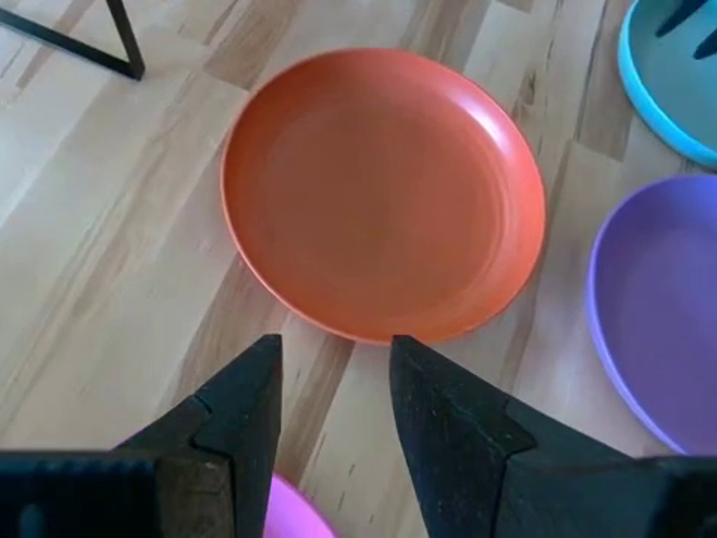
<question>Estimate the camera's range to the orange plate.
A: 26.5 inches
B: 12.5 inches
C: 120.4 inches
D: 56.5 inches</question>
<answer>B</answer>
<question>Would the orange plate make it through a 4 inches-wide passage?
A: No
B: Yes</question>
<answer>A</answer>
